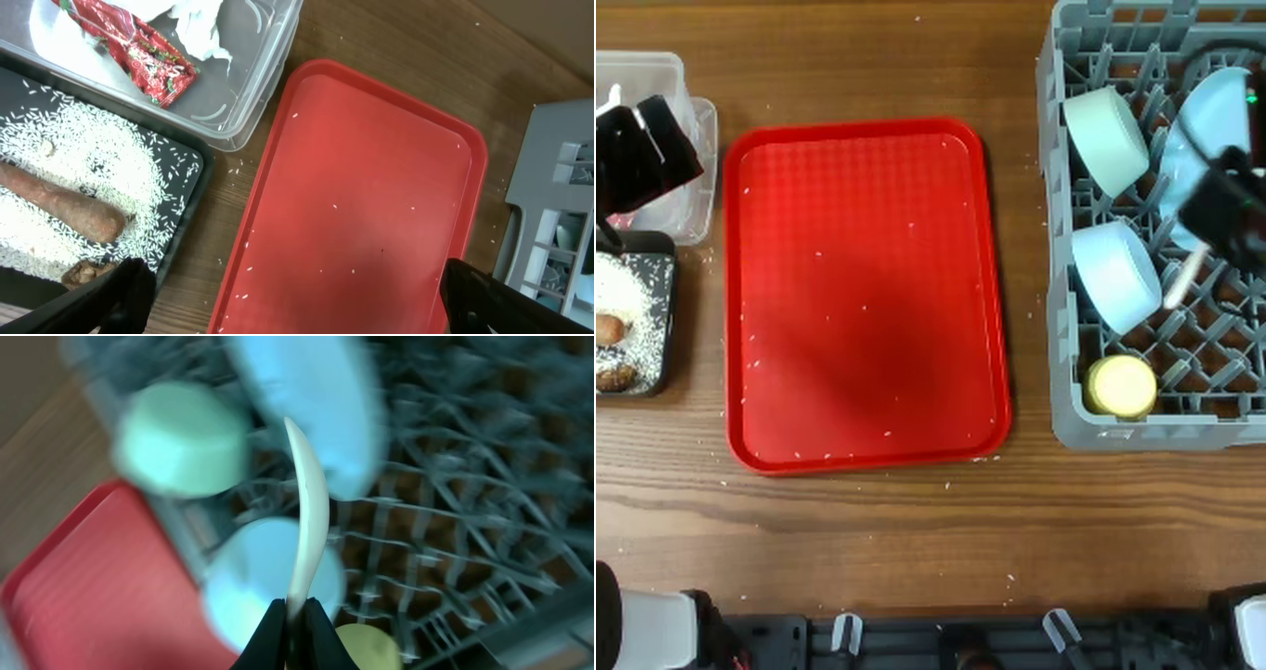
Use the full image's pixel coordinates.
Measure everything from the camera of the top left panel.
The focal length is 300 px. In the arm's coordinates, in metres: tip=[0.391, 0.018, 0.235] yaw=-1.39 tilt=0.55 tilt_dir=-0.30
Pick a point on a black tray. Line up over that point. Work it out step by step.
Black tray: pixel (177, 204)
Where the gripper would land: (236, 204)
Offset right in the image ≈ -0.061 m
Offset up in the image ≈ 0.001 m
Image right, in the arm's axes = (cos(yaw), sin(yaw)) = (cos(-1.39), sin(-1.39)) = (0.180, -0.984)
Image up, in the arm's axes = (-sin(yaw), cos(yaw)) = (0.984, 0.180)
Move = offset right × image right + offset up × image up = -0.061 × (0.180, -0.984) + 0.001 × (0.984, 0.180) = (-0.010, 0.060) m
Goal = tip + move = (0.391, 0.018) + (-0.010, 0.060) = (0.381, 0.078) m
Length of the move = √((-0.010)² + 0.060²) = 0.061 m
Already lined up (within 0.02 m)? 0.061 ≥ 0.02, so no
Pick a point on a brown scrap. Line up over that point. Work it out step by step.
Brown scrap: pixel (88, 272)
Where the gripper would land: (236, 204)
Offset right in the image ≈ -0.137 m
Offset up in the image ≈ -0.061 m
Image right, in the arm's axes = (cos(yaw), sin(yaw)) = (cos(-1.39), sin(-1.39)) = (0.180, -0.984)
Image up, in the arm's axes = (-sin(yaw), cos(yaw)) = (0.984, 0.180)
Move = offset right × image right + offset up × image up = -0.137 × (0.180, -0.984) + (-0.061) × (0.984, 0.180) = (-0.085, 0.124) m
Goal = tip + move = (0.391, 0.018) + (-0.085, 0.124) = (0.306, 0.142) m
Length of the move = √((-0.085)² + 0.124²) = 0.150 m
Already lined up (within 0.02 m)? 0.150 ≥ 0.02, so no
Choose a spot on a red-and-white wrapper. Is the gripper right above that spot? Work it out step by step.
Red-and-white wrapper: pixel (139, 47)
Where the gripper would land: (236, 204)
Offset right in the image ≈ -0.094 m
Offset up in the image ≈ 0.152 m
Image right, in the arm's axes = (cos(yaw), sin(yaw)) = (cos(-1.39), sin(-1.39)) = (0.180, -0.984)
Image up, in the arm's axes = (-sin(yaw), cos(yaw)) = (0.984, 0.180)
Move = offset right × image right + offset up × image up = -0.094 × (0.180, -0.984) + 0.152 × (0.984, 0.180) = (0.133, 0.120) m
Goal = tip + move = (0.391, 0.018) + (0.133, 0.120) = (0.524, 0.138) m
Length of the move = √(0.133² + 0.120²) = 0.179 m
Lined up (within 0.02 m)? 0.179 ≥ 0.02, so no
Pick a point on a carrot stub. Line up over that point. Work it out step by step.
Carrot stub: pixel (65, 200)
Where the gripper would land: (236, 204)
Offset right in the image ≈ -0.149 m
Offset up in the image ≈ 0.008 m
Image right, in the arm's axes = (cos(yaw), sin(yaw)) = (cos(-1.39), sin(-1.39)) = (0.180, -0.984)
Image up, in the arm's axes = (-sin(yaw), cos(yaw)) = (0.984, 0.180)
Move = offset right × image right + offset up × image up = -0.149 × (0.180, -0.984) + 0.008 × (0.984, 0.180) = (-0.019, 0.148) m
Goal = tip + move = (0.391, 0.018) + (-0.019, 0.148) = (0.372, 0.166) m
Length of the move = √((-0.019)² + 0.148²) = 0.149 m
Already lined up (within 0.02 m)? 0.149 ≥ 0.02, so no
